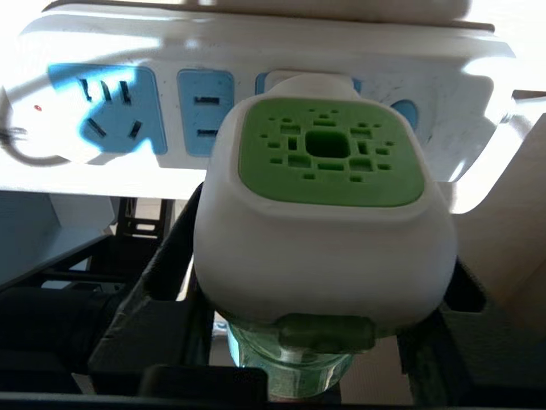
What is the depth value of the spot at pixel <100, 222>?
About 105.3 cm from the camera.
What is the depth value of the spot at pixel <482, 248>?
About 151.3 cm from the camera.
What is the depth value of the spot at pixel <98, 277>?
About 59.2 cm from the camera.
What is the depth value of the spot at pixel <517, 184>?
About 124.1 cm from the camera.
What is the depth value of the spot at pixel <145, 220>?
About 83.4 cm from the camera.
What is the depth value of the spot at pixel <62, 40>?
About 12.7 cm from the camera.
